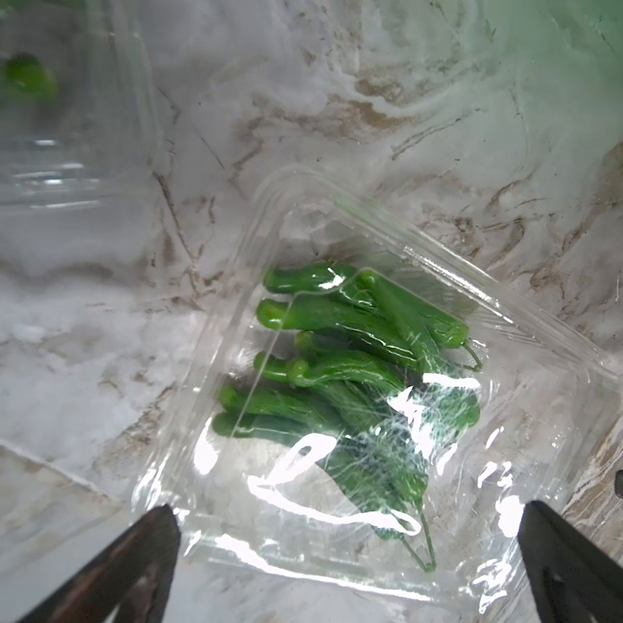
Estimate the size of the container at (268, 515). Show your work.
Actual span ≈ 20.1 cm
Edge pixels: (322, 580), (456, 255)
Span in the image = √((456 − 322)² + (580 − 255)²) = 352 px
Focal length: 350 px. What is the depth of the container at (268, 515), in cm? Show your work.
Depth = focal length × actual span ÷ span in the image = 350 × 20.1 ÷ 352 = 20.0 cm
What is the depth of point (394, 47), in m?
0.163
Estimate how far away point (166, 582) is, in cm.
8.8
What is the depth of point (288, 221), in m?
0.167
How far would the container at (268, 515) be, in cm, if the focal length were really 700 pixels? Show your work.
Depth = focal length × actual span ÷ span in the image = 700 × 20.1 ÷ 352 = 40.0 cm
